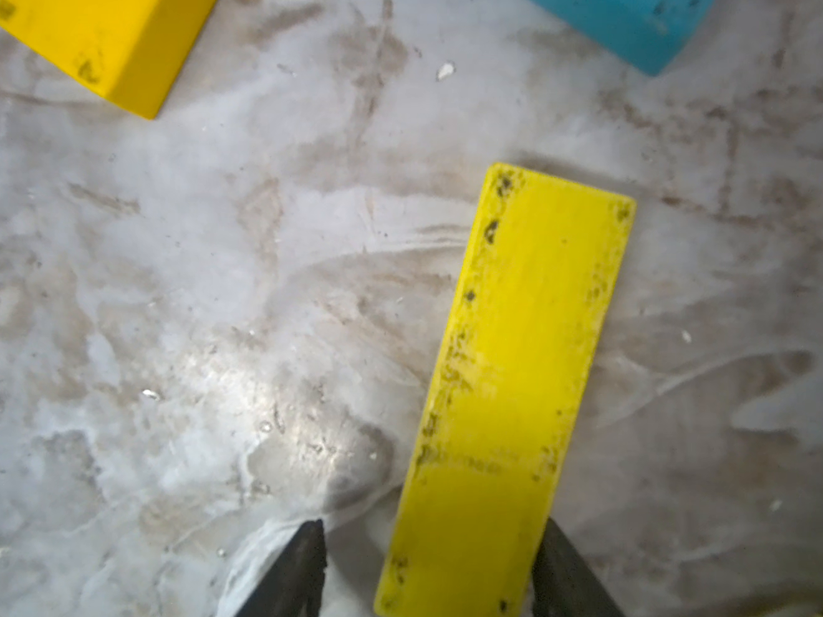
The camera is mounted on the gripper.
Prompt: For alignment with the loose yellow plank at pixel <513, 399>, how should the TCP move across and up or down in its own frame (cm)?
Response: right: 1.6 centimetres; up: 3.5 centimetres

